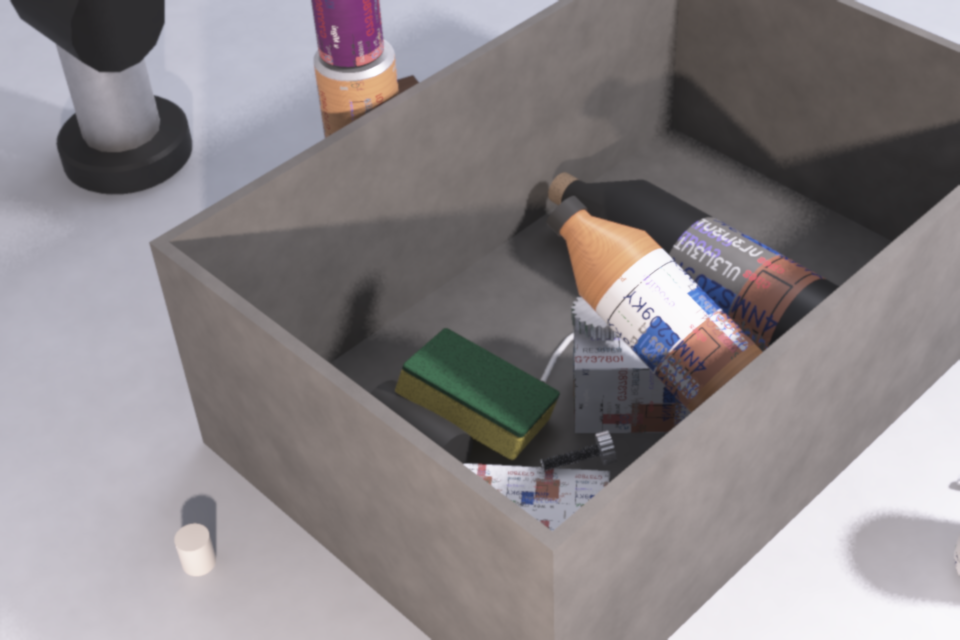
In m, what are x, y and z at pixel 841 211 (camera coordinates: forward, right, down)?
(1.349, 0.342, -0.103)

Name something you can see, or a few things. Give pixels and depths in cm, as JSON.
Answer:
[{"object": "sponge", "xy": [477, 392], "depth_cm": 113.2}, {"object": "bolt", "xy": [589, 452], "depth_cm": 105.3}]

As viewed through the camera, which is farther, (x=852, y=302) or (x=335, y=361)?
(x=335, y=361)

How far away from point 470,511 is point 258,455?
282 millimetres

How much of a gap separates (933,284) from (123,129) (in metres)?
0.784

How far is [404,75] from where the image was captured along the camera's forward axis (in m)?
1.556

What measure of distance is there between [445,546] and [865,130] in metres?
0.596

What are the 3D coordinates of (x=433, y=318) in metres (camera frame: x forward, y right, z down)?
(1.275, -0.042, -0.001)

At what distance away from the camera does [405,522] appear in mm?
957

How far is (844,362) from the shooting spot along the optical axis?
1015 millimetres

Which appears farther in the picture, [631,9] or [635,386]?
[631,9]

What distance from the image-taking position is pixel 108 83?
1.366m

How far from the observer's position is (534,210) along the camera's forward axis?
4.444 feet

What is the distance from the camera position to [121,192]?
1.420 m

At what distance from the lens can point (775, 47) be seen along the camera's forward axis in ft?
4.269

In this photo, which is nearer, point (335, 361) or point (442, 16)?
point (335, 361)

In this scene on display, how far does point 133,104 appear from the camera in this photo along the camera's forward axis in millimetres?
1394

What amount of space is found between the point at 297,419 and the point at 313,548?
146mm
